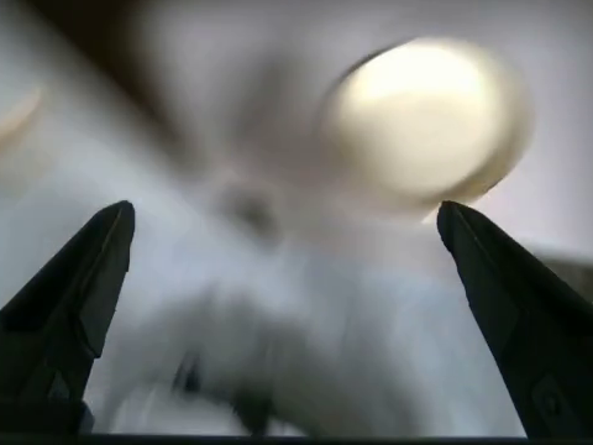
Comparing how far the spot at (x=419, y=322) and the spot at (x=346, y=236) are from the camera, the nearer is the spot at (x=346, y=236).
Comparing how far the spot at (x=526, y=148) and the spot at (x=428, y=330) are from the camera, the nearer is the spot at (x=526, y=148).
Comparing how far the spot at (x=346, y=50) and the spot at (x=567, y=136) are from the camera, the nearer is the spot at (x=567, y=136).
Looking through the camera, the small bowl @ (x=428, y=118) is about 35.9cm away.
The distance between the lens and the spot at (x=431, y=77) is 36.7cm.
